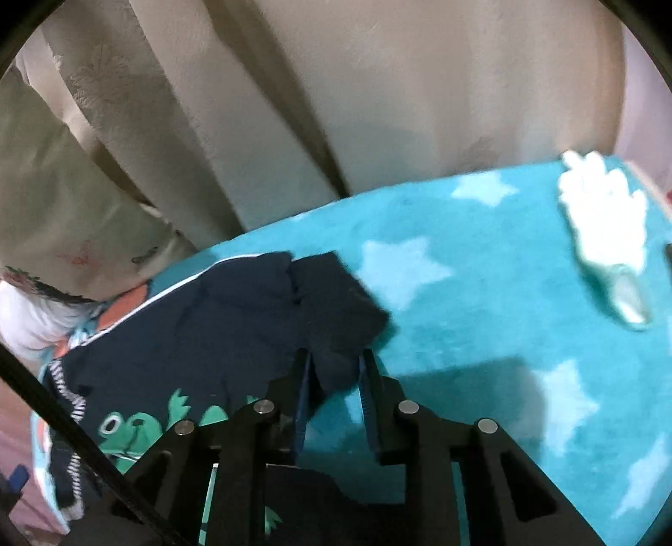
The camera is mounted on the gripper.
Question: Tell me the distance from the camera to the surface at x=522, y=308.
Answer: The surface at x=522, y=308 sits about 4.4 in away.

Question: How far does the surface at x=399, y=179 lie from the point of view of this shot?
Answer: 8.6 in or so.

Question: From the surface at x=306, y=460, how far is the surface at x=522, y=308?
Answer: My estimate is 5.3 in.

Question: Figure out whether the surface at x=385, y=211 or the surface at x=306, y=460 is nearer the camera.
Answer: That would be the surface at x=306, y=460.

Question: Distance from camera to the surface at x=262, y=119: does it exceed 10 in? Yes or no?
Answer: No.

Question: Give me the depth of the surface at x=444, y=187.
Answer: Around 7.2 in.

